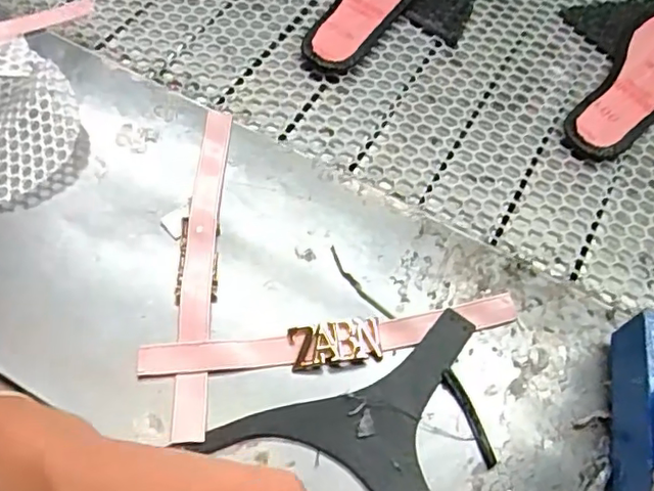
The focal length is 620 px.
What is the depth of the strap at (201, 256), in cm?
43.4
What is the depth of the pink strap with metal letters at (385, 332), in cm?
40.9
